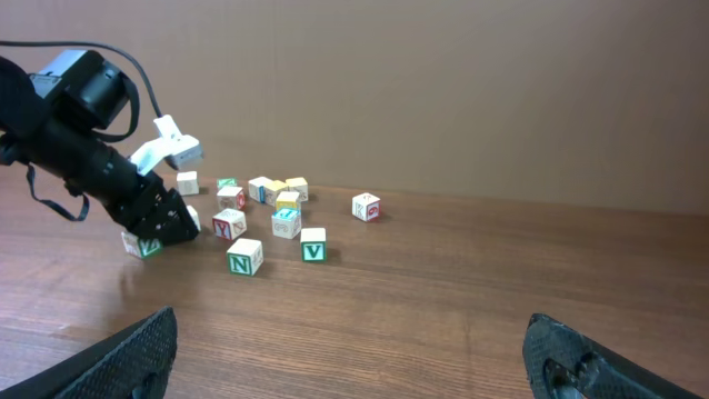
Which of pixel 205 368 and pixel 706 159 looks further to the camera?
pixel 706 159

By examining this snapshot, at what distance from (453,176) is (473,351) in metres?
0.344

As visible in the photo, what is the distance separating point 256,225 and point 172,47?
33.7 cm

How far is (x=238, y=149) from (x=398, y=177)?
293 mm

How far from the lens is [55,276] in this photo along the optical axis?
0.402 metres

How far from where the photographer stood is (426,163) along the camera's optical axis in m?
0.611

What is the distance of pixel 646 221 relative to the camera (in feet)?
1.818

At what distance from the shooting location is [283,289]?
39.4 cm

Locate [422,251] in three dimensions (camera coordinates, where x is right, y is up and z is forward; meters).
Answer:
(0.088, -0.067, 0.467)

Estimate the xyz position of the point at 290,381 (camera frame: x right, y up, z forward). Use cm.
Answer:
(-5.2, -14.8, 29.1)

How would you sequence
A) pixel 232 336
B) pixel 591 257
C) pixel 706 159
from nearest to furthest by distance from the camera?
pixel 232 336, pixel 591 257, pixel 706 159

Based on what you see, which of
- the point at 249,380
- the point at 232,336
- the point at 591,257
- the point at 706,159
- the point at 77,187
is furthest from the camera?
the point at 706,159

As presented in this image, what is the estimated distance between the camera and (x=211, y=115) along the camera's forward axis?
0.631 meters

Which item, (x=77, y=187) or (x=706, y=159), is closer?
(x=77, y=187)

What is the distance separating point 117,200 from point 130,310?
4.80 inches

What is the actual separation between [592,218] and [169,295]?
23.68 inches

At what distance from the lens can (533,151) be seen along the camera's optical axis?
575 millimetres

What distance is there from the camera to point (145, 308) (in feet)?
1.182

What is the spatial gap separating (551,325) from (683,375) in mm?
344

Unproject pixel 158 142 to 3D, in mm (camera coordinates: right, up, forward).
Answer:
(-235, 68, 428)

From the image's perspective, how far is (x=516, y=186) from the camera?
0.604 m

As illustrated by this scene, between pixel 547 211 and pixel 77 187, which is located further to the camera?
pixel 547 211

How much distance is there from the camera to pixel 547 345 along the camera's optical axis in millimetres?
85
